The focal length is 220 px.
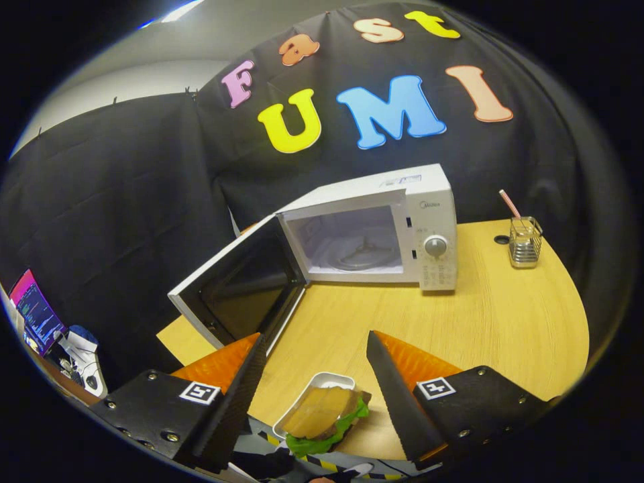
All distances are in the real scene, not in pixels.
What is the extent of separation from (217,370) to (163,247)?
1.061 m

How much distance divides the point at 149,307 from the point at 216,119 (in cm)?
118.3

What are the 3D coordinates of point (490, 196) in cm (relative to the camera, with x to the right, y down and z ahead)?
(60.2, -19.1, 60.3)

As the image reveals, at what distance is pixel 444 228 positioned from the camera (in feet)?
1.094

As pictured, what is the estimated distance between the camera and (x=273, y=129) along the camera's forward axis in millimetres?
863

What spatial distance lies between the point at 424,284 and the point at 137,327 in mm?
1183

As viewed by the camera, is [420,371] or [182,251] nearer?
[420,371]

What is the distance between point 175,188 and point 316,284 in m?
0.919

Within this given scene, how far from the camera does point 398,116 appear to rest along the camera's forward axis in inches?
24.68

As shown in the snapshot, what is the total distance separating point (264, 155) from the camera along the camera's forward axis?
94.5 cm

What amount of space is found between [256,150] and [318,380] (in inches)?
41.59

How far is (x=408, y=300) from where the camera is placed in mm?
421

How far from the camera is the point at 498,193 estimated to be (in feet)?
1.902

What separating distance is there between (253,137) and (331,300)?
0.919 m

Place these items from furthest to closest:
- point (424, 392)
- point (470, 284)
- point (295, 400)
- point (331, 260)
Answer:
point (331, 260) > point (470, 284) > point (295, 400) > point (424, 392)

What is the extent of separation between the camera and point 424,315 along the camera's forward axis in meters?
0.366

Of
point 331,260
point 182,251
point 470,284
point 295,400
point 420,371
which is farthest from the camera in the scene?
point 182,251

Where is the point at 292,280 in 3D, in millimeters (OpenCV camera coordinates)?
(-72, 111, 534)

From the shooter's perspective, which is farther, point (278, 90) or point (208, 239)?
point (208, 239)

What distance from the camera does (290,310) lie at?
49.5 cm

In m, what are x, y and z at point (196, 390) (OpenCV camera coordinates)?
(-0.050, 0.068, 0.057)

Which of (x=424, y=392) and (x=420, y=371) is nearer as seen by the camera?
(x=424, y=392)

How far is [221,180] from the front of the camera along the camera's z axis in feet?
3.659
